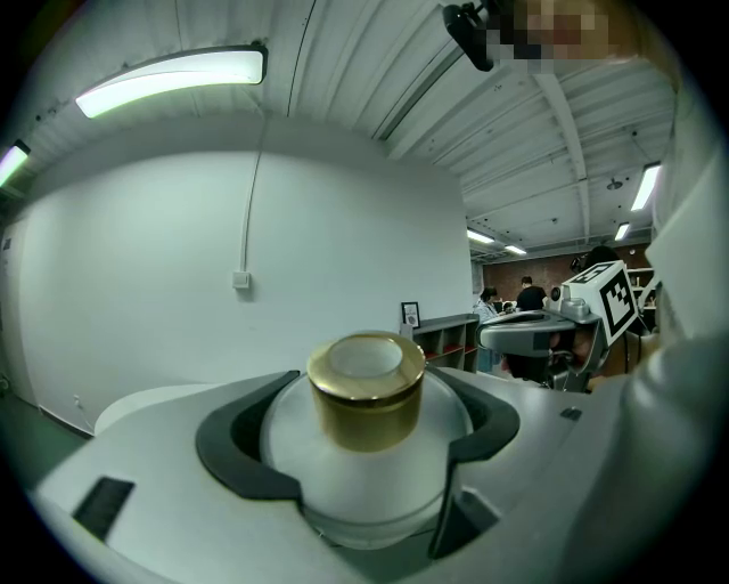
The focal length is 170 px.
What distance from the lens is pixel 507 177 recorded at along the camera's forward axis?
5.150 feet

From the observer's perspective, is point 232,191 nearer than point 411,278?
Yes

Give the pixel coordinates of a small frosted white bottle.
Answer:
(362, 439)

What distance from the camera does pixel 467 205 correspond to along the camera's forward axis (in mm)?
2386

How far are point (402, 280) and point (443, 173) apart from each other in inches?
53.72

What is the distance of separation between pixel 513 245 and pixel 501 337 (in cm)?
510.3

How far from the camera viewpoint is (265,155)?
2.751 ft

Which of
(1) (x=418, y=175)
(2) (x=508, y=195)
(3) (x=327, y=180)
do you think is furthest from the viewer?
(2) (x=508, y=195)

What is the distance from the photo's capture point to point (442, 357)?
1.35m

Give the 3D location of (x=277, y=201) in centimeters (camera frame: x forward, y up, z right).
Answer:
(88.0, 52.7, -51.5)

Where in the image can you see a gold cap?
[366, 386]

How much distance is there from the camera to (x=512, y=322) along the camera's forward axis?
15.7 cm

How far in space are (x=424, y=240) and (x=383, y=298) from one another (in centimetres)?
63.1

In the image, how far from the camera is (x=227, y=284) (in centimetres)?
76.0

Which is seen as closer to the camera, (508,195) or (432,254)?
(432,254)

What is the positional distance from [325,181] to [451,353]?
1686 mm

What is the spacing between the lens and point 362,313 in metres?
1.09

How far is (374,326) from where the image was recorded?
44.27 inches

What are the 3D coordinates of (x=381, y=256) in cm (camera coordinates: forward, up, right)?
(116.9, 24.1, 11.1)
